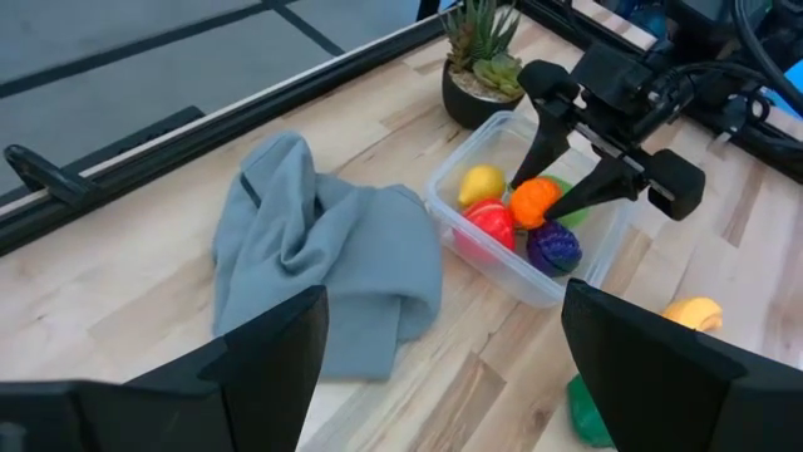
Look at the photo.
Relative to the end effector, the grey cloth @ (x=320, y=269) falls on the left.
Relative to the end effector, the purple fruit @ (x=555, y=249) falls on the right.
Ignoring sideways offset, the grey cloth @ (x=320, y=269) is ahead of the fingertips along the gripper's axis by 6 in.
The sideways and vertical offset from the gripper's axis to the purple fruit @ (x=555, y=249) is 5 in to the right and 3 in down.
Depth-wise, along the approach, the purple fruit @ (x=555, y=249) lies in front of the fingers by 10 in.
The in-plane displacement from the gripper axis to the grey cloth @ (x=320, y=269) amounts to 3 in to the left and 3 in down.
